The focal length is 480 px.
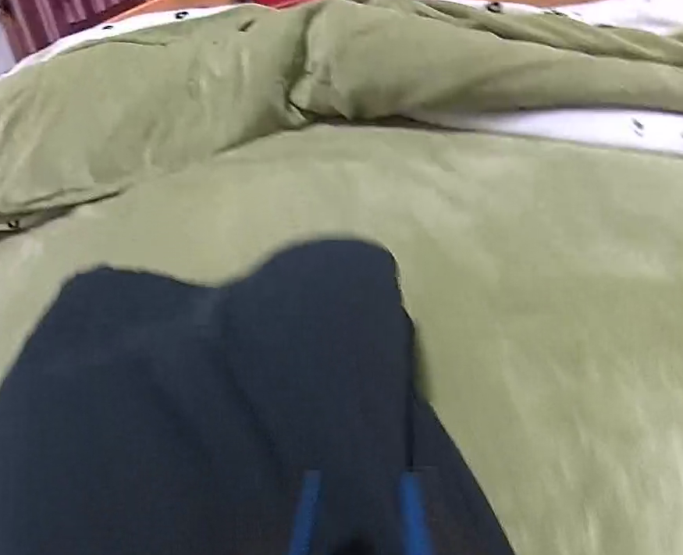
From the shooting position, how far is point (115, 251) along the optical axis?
46.4cm

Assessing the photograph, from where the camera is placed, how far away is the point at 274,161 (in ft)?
1.770

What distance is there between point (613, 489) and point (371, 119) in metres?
0.507

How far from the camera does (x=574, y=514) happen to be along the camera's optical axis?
163mm

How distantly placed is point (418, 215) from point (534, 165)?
0.433 feet

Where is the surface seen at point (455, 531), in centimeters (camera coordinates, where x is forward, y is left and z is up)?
(8.7, -2.3, -5.1)

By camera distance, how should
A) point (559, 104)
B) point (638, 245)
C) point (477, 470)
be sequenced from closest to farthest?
point (477, 470) < point (638, 245) < point (559, 104)

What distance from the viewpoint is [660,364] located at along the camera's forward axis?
0.210 meters

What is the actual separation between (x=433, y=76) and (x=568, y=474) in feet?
1.394

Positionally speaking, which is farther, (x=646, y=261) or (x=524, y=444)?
(x=646, y=261)

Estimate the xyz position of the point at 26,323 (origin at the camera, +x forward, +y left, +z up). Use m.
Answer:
(0.406, 0.315, -0.032)

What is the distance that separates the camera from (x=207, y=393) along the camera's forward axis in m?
0.216

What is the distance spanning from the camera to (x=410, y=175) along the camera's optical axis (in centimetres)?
43.3

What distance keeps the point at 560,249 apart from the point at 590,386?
0.392 ft

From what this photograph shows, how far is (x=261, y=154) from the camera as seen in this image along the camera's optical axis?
560 millimetres

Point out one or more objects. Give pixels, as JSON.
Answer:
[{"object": "garment", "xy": [195, 414]}]

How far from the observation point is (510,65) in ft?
1.464

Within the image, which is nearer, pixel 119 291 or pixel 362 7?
pixel 119 291
